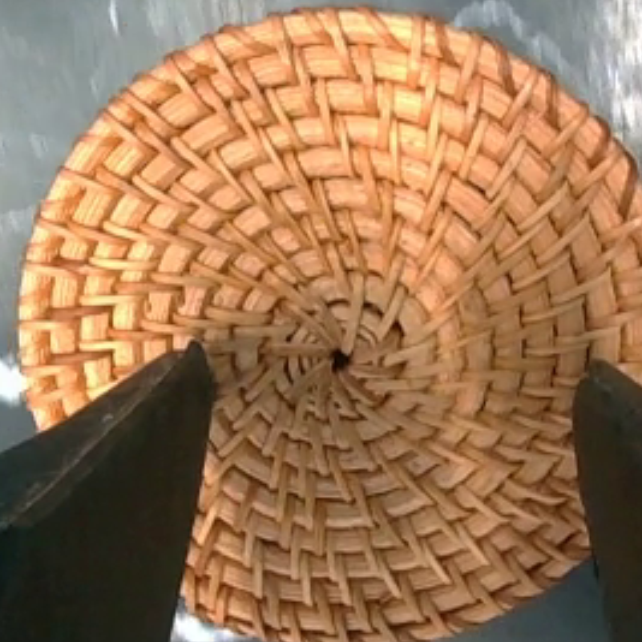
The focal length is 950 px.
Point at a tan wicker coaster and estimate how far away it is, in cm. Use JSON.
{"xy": [402, 239], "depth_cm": 14.6}
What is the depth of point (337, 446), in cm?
15.3
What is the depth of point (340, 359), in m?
0.152
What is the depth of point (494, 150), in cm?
14.2
